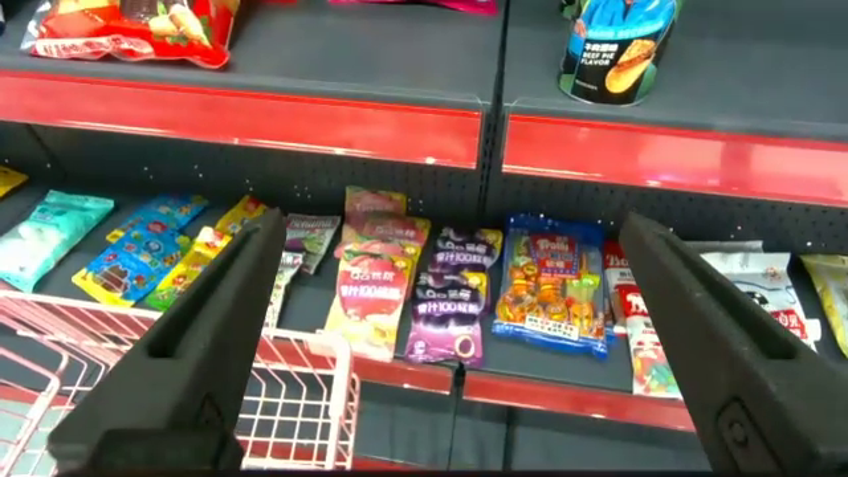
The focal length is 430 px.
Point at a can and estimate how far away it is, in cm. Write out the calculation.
Position in the image: (623, 28)
Endpoints: (571, 32), (660, 59)
Apparent span = sqrt((660 - 571)**2 + (59 - 32)**2) = 93 px
Actual span ~ 5.9 cm
Distance = focal length * actual span / apparent span = 430 * 5.9 / 93 = 27.3 cm
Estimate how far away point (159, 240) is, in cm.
76.5
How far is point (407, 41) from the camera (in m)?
0.367
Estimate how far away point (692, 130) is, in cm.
27.4
